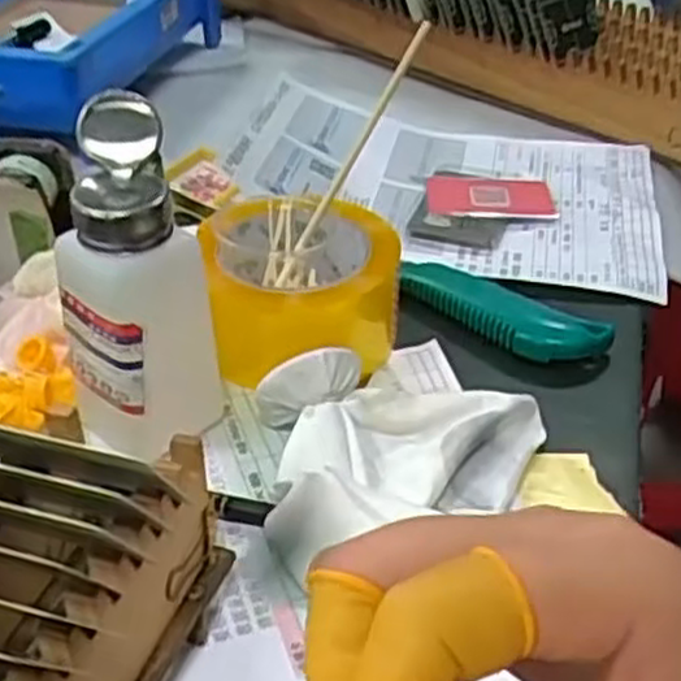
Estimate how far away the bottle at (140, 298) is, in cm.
40.8
